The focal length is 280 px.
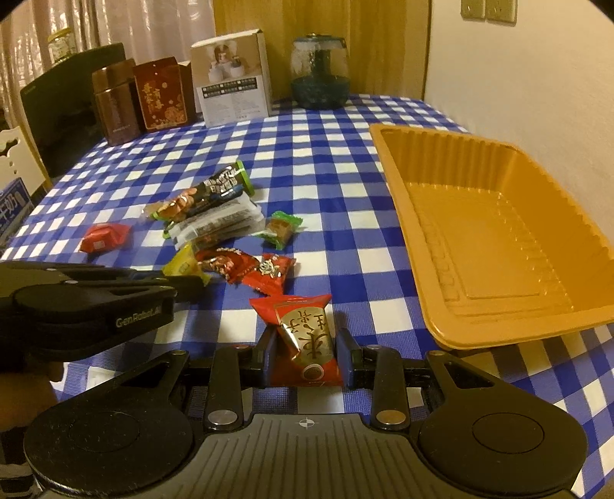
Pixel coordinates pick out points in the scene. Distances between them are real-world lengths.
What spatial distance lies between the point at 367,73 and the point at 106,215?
63.0 centimetres

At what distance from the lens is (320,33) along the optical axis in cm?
49.1

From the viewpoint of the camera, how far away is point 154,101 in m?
0.477

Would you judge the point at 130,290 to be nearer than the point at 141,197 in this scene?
Yes

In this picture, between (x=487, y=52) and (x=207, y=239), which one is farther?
(x=487, y=52)

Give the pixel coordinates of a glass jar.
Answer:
(321, 73)

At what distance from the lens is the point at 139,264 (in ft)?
0.817

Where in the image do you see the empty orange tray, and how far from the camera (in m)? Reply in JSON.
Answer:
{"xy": [494, 245], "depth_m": 0.240}

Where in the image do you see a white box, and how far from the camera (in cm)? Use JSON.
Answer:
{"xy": [233, 76], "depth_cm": 44.2}

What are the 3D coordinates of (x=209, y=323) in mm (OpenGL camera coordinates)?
(-70, -42, -200)

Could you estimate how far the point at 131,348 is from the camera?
0.184 meters

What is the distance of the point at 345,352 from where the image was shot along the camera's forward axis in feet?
0.348

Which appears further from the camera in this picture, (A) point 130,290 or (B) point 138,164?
(B) point 138,164

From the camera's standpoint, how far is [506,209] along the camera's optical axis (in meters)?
0.281

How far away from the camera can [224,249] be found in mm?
241

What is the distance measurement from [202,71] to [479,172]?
19.64 inches

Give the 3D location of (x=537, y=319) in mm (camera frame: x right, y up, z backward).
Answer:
(121, -28, -111)

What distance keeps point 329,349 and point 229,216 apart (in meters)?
0.171

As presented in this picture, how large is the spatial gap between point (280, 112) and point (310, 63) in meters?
0.123

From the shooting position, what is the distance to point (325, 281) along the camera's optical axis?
221 mm
